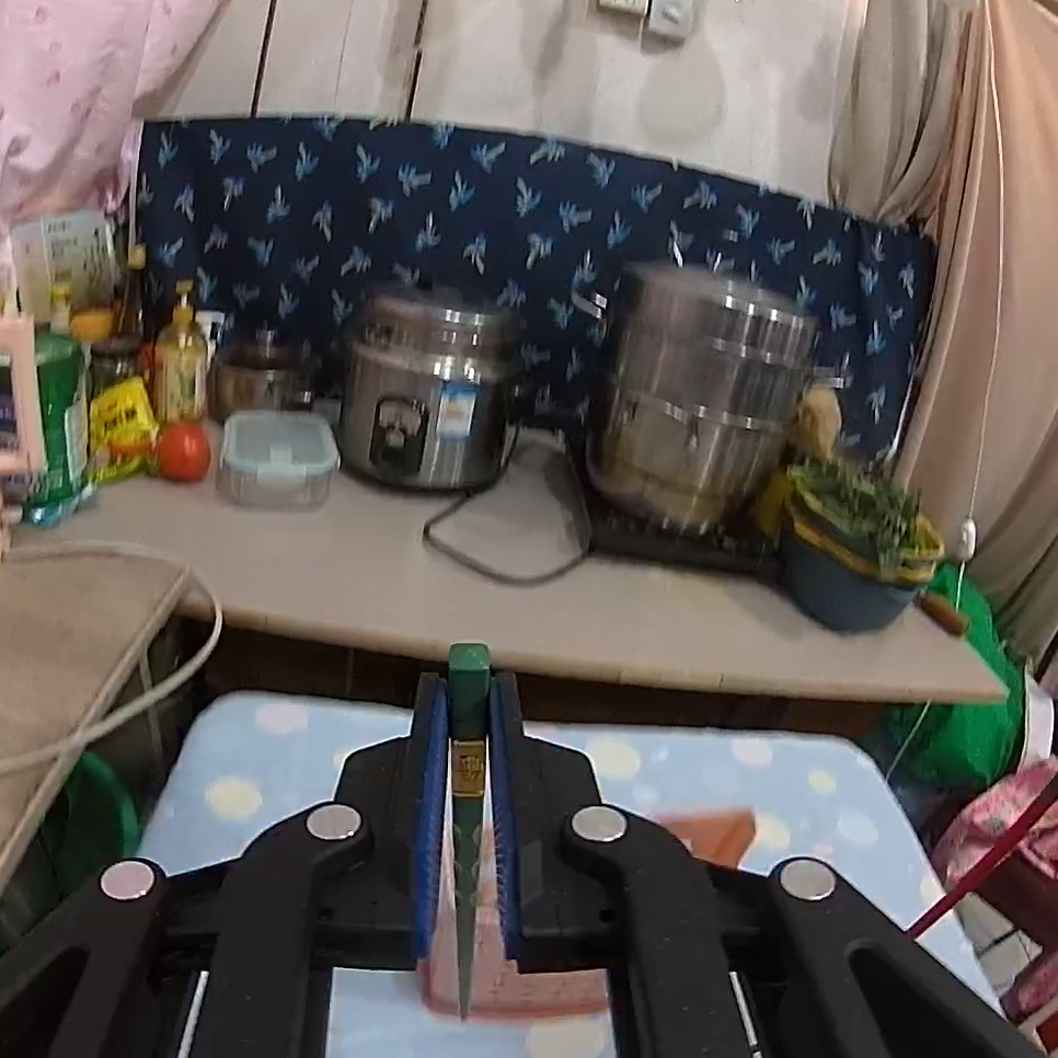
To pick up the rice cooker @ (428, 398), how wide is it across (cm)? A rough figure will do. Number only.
23
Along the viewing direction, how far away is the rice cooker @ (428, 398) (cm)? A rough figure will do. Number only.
86
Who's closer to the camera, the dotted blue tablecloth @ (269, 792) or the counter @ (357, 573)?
dotted blue tablecloth
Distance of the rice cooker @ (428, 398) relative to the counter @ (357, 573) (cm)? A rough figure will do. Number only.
26
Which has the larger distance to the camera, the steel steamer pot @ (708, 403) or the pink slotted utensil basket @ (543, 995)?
steel steamer pot
